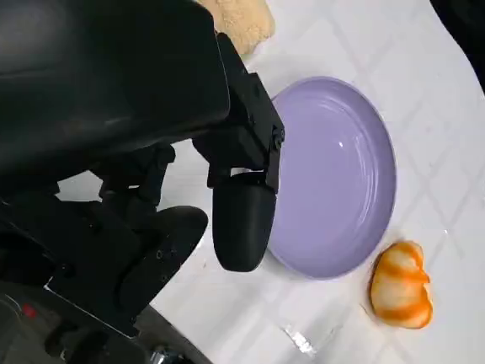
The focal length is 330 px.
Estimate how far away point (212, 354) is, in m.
0.293
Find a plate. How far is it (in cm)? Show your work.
Pixel: (340, 186)
Edge pixels: (330, 277), (336, 79)
Apparent span = √((336 − 330)² + (277 − 79)²) = 198 px
Actual span ≈ 19.7 cm
Distance = focal length × actual span / apparent span = 330 × 19.7 / 198 = 32.8 cm
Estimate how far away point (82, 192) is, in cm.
23.9
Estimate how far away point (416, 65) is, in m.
0.429
